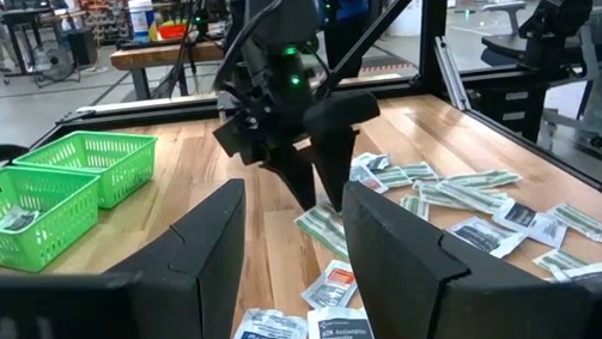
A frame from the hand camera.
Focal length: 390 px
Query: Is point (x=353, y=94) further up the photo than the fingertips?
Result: Yes.
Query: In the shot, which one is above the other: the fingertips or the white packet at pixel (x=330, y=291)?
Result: The fingertips.
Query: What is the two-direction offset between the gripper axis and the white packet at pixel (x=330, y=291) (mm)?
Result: Right: 43 mm / down: 175 mm.
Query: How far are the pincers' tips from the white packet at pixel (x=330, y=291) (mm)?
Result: 241 mm.
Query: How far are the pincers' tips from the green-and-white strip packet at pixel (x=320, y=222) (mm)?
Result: 314 mm.
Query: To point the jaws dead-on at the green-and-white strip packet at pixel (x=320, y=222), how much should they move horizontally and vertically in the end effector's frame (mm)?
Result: Right: 47 mm / down: 171 mm.
